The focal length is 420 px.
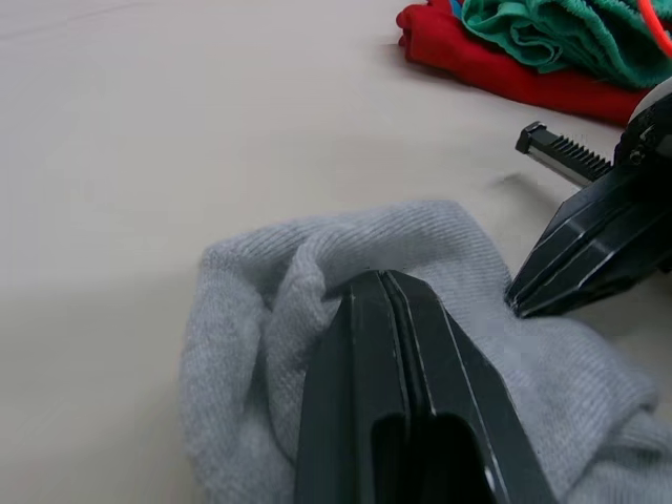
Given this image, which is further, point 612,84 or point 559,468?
point 612,84

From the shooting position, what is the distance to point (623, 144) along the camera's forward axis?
141 mm

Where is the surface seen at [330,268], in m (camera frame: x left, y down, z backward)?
(0.001, 0.004, -0.092)

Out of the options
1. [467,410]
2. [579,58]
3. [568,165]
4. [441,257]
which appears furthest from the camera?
[579,58]

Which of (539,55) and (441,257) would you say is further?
(539,55)

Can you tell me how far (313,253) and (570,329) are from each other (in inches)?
2.79

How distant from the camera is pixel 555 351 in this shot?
9.8 cm

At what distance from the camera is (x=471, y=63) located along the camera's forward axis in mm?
255

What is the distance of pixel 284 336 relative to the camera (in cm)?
8.0

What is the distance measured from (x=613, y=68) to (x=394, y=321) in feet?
0.839

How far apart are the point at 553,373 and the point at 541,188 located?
0.139 m

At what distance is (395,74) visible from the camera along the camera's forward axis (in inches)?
11.15

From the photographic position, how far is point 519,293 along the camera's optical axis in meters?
0.116

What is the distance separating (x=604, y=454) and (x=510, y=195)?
133mm

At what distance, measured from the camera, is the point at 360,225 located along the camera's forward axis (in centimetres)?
9.6

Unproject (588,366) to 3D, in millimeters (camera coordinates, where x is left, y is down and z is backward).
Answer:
(-57, 26, -92)

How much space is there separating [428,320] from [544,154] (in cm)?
14.8

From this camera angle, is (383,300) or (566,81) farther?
(566,81)

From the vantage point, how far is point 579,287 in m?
0.114

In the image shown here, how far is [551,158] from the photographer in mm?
180

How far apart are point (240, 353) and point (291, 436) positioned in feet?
0.058

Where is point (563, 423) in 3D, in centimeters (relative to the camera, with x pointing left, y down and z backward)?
(-4.5, 3.4, -8.1)

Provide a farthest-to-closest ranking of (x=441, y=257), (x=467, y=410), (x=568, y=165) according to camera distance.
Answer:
(x=568, y=165), (x=441, y=257), (x=467, y=410)
